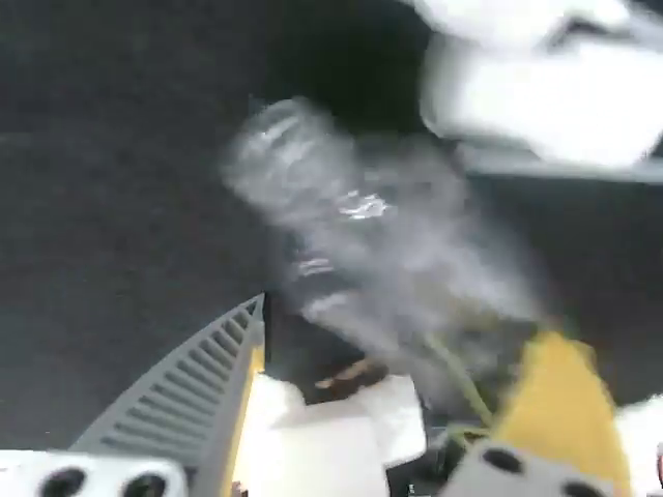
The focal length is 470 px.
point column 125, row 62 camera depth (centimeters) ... 9.5
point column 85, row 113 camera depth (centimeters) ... 10.2
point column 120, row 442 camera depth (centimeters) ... 8.1
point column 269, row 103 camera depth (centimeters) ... 10.5
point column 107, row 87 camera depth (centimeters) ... 9.8
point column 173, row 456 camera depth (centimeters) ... 8.0
